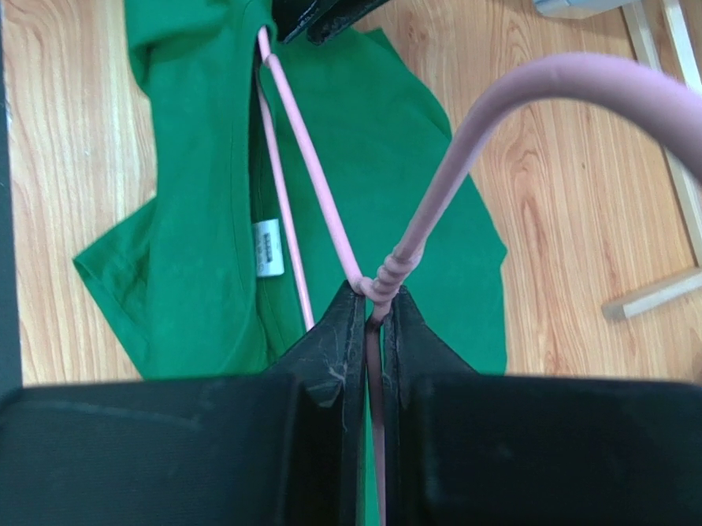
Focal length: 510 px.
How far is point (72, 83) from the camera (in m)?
0.303
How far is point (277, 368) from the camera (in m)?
0.086
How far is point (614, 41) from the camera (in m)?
0.490
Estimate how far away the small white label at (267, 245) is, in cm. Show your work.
True span ≈ 3.3 cm
Opposite edges: (265, 220), (271, 277)
Span in the image = sqrt((271 - 265)^2 + (277 - 220)^2) = 57 px
Depth = focal length * true span / span in the image = 510 * 3.3 / 57 = 29.5 cm
